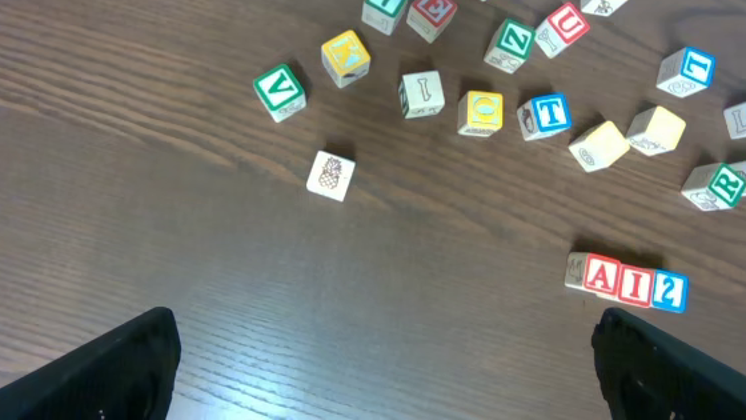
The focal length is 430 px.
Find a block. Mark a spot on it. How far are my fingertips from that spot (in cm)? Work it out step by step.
Where the fingertips would meet: at (378, 333), depth ≈ 9.5 cm
Block: at (686, 74), depth ≈ 38.0 cm
Forward = object depth - fingertip depth = 38.0 - 9.5 = 28.5 cm
Right of the fingertips ≈ 27.1 cm
Down from the fingertips ≈ -12.8 cm
Total distance = √(forward² + right² + down²) = √(28.5² + 27.1² + (-12.8)²) = 41.4 cm
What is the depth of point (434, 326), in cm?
35.5
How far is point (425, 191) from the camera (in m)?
0.370
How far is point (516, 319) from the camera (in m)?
0.363
